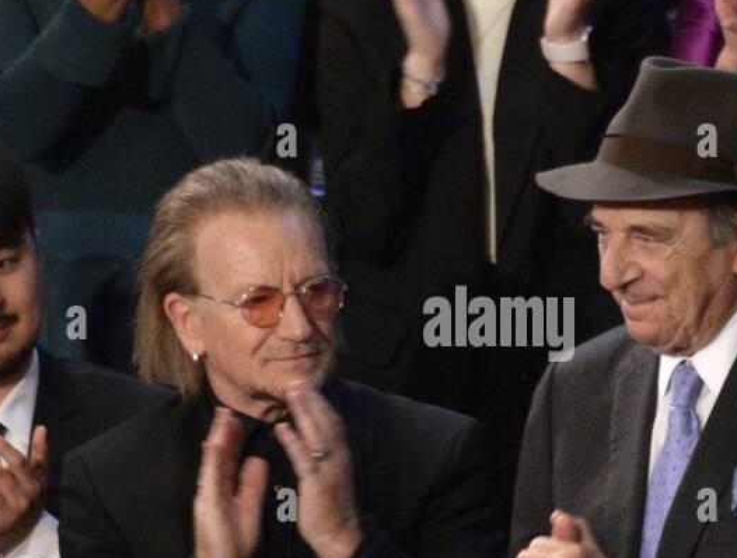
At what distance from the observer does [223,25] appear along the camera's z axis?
34.6 feet

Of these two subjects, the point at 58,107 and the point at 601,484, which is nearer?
the point at 601,484

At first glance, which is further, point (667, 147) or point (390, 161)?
point (390, 161)

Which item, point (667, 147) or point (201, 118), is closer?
point (667, 147)

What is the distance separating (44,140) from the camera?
10.2m

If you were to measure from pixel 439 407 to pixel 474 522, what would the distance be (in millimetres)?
592

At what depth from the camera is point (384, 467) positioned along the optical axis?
869 cm

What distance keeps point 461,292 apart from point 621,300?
188 centimetres

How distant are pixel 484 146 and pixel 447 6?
0.29 m

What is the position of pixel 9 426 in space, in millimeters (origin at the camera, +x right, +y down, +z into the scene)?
(-588, 242, 9357)

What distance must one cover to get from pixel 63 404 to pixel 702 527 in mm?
1646

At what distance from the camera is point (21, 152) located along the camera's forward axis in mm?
10195

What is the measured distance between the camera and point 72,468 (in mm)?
8829

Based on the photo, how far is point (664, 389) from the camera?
328 inches

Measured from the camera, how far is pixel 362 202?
33.1 feet

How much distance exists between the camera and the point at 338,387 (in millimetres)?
8775

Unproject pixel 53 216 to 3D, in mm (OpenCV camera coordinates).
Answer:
(-564, -112, 10270)

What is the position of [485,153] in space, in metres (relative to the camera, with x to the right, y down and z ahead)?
(0.21, -0.22, 10.23)

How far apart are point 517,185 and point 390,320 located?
0.33 metres

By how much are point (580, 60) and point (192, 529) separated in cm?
171

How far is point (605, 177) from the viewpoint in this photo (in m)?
8.39
